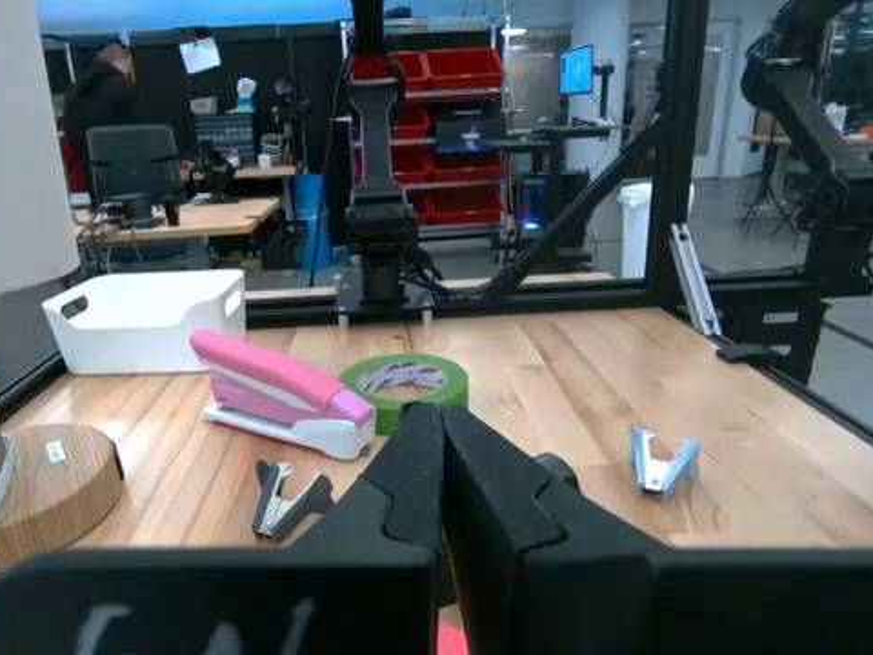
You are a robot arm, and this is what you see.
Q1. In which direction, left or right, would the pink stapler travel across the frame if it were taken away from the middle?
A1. left

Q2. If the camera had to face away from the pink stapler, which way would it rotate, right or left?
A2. right

